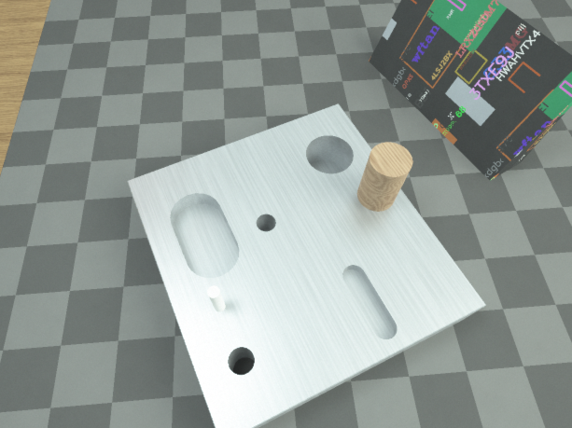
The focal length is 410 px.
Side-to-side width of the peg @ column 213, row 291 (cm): 0.6 cm
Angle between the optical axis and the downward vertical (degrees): 29 deg
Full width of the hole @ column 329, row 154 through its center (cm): 3.3 cm
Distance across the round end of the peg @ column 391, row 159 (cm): 2.5 cm
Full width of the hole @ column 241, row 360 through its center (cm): 1.5 cm
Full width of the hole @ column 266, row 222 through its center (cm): 1.3 cm
